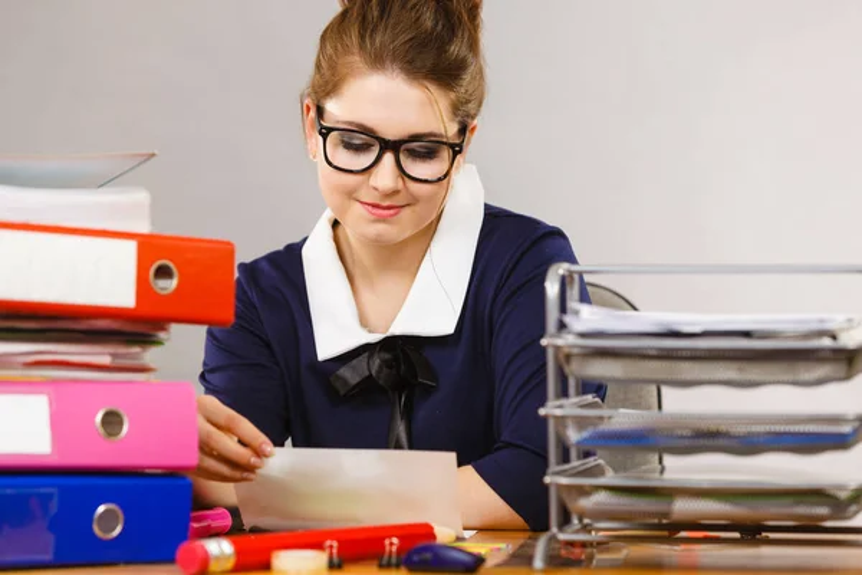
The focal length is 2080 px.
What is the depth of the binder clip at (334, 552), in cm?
161.2
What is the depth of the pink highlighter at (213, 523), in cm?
189.1
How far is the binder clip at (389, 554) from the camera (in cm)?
162.4
